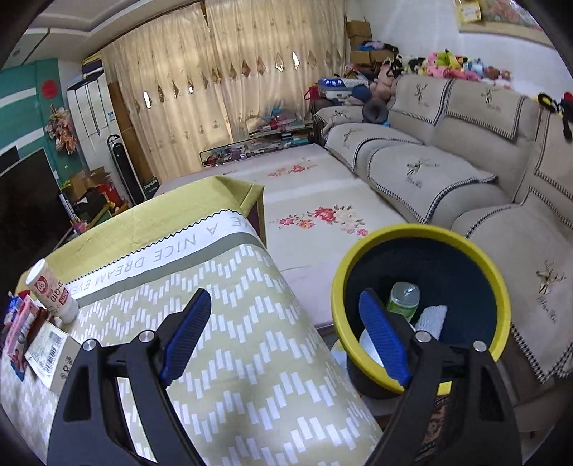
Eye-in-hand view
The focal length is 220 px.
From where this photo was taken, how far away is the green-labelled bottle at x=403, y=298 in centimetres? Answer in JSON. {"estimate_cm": 28.8}
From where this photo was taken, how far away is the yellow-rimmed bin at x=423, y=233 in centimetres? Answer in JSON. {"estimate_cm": 26.5}
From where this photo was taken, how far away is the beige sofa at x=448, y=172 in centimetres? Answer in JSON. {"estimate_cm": 73.6}
